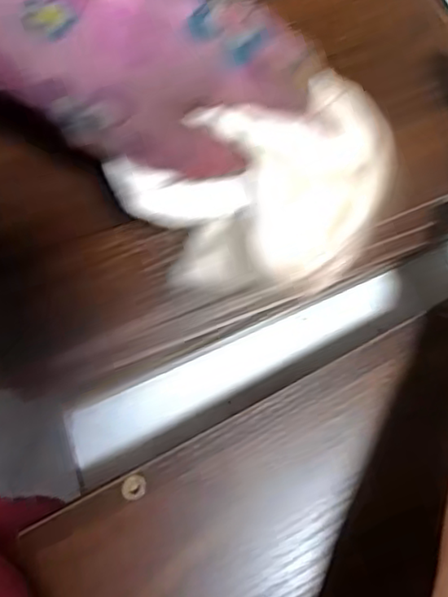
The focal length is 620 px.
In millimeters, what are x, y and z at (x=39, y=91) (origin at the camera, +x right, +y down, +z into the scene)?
(-69, -78, 233)

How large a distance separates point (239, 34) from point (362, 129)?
0.257 feet

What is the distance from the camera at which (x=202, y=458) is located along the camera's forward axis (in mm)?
389

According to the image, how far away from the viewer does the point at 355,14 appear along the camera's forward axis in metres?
0.397

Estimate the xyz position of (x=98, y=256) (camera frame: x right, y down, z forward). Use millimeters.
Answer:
(-67, -27, 357)

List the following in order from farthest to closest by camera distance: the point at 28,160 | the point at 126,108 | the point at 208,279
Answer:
the point at 28,160 > the point at 208,279 > the point at 126,108

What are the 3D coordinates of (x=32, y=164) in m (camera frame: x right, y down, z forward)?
(-0.110, -0.080, 0.373)

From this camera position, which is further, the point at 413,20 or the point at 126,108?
the point at 413,20

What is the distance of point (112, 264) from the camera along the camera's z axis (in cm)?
35.6

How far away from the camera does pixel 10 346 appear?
354 mm

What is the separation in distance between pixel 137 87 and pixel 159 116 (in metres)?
0.015

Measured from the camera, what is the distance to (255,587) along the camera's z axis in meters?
0.366

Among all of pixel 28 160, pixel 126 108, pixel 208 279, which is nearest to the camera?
pixel 126 108

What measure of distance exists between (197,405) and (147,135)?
0.257 m

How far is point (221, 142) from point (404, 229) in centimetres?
19.4

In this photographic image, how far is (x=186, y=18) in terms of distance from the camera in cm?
23.4

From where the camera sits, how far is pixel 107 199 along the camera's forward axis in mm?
361

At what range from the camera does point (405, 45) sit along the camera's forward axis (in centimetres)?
38.5

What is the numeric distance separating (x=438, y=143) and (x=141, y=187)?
0.665 feet

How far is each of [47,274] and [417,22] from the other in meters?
0.286

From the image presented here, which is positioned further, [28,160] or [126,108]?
[28,160]

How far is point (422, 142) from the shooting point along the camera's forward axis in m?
0.372
